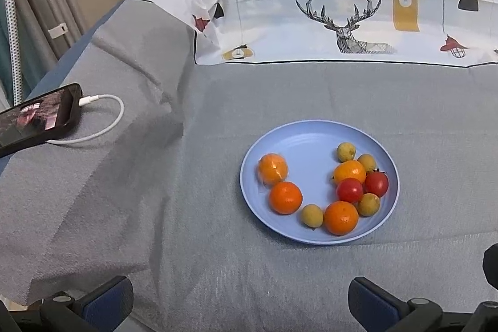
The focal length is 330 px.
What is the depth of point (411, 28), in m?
0.607
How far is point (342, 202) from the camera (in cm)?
35.7
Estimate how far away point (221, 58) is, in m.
0.622
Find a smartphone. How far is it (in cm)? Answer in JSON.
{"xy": [48, 115], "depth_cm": 29.8}
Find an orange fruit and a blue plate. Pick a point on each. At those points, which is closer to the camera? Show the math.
Orange fruit: pixel (285, 196), depth ≈ 37.3 cm
Blue plate: pixel (308, 146), depth ≈ 44.3 cm
Compare the depths: 37.3 < 44.3
Answer: orange fruit
